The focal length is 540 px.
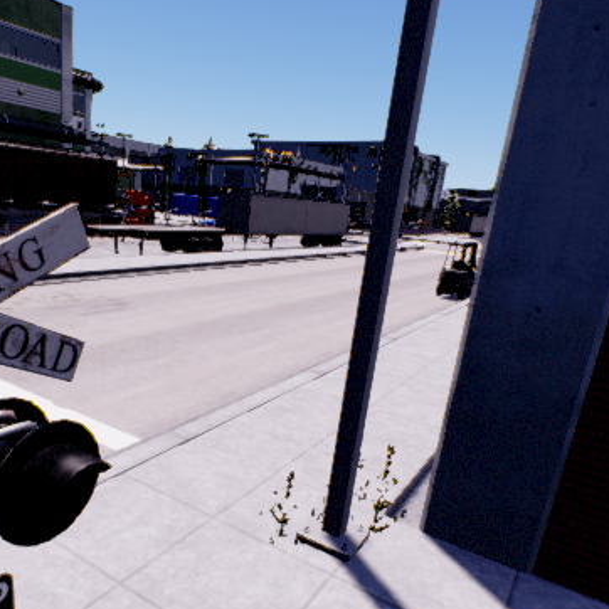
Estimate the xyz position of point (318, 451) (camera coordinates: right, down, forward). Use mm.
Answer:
(156, 1903, 6809)

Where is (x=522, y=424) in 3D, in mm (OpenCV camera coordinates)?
(1809, 1061, 4866)

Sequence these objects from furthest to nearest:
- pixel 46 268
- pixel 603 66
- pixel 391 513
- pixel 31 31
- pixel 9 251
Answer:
pixel 31 31
pixel 391 513
pixel 603 66
pixel 46 268
pixel 9 251

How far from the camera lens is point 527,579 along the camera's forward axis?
487 centimetres

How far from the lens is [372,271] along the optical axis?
4.49 metres

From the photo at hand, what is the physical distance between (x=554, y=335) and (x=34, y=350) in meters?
4.22

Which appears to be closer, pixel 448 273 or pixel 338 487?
pixel 338 487

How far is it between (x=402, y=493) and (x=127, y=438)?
3609mm

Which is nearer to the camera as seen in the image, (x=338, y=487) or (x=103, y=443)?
(x=338, y=487)

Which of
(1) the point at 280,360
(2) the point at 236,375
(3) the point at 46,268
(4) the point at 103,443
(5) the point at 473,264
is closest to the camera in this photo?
(3) the point at 46,268

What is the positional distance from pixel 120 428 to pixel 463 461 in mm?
4558

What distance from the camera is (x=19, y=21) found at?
35171mm

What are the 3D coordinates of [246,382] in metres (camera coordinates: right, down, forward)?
(-1.12, 1.50, 9.90)

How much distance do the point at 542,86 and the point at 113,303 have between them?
1317 cm

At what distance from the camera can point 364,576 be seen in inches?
177

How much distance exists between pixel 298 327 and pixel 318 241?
113 feet

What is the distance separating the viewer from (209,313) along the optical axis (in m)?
15.6

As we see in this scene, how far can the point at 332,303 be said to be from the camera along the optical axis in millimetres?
19641

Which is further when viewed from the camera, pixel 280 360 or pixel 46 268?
pixel 280 360

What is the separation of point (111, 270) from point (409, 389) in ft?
46.3

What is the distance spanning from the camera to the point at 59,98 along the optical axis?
127 feet

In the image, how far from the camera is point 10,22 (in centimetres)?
3463

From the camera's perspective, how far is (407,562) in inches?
189
